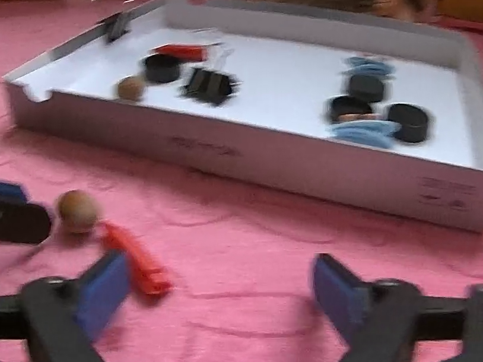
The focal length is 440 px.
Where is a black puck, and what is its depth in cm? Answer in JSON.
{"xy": [412, 118], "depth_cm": 26.1}
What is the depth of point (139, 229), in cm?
20.1
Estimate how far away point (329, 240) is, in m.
0.193
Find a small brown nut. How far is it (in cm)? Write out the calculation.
Pixel: (79, 212)
Edge pixels: (71, 191), (85, 233)
Span in pixels = sqrt((85 - 71)^2 + (233 - 191)^2) = 44 px
Actual span ≈ 2.0 cm
Distance from the camera = focal length * actual span / span in pixels = 440 * 2.0 / 44 = 20.0 cm
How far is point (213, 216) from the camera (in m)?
0.208
